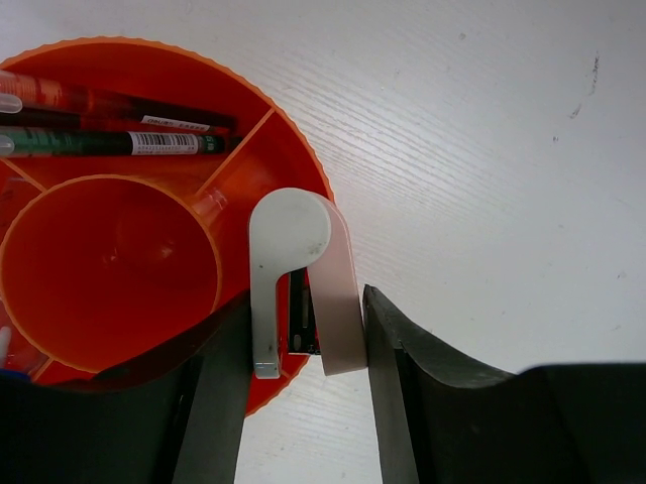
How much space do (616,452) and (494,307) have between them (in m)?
0.268

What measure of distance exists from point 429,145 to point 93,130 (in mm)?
184

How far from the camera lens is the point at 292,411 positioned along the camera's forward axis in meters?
0.263

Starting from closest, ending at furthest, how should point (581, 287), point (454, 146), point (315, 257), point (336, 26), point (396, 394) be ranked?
point (396, 394) < point (315, 257) < point (336, 26) < point (454, 146) < point (581, 287)

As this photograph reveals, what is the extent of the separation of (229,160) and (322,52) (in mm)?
124

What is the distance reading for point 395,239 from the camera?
0.255 m

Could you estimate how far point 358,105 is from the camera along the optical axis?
9.34 inches

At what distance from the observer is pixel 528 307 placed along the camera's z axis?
28.2 cm

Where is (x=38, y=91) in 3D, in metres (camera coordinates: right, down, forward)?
(-0.091, -0.049, 0.125)

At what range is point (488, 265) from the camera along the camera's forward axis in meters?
0.271

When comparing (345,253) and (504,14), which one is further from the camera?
(504,14)

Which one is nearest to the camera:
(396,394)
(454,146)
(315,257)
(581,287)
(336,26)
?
(396,394)

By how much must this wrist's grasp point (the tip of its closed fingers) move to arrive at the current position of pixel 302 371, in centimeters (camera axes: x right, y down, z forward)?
(-1.0, 6.3, 11.0)

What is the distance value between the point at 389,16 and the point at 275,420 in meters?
0.261

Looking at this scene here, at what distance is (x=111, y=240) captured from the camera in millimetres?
196

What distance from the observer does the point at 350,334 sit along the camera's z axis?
0.439 ft

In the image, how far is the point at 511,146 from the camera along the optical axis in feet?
0.851

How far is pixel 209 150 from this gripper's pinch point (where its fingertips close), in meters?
0.084

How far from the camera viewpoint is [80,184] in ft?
0.373

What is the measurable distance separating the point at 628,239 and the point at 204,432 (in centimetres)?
32.4

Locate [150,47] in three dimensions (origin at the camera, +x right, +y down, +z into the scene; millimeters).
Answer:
(-58, -65, 131)

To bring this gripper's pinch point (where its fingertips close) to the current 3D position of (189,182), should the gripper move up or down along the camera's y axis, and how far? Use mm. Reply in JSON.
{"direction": "up", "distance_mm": 43}

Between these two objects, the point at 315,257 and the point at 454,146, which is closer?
the point at 315,257

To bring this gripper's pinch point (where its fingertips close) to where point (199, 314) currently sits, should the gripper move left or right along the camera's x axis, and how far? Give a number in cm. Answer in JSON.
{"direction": "left", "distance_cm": 5.7}

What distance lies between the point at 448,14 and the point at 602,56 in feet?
0.369

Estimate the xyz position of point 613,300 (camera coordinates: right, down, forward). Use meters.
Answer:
(0.216, 0.042, 0.295)
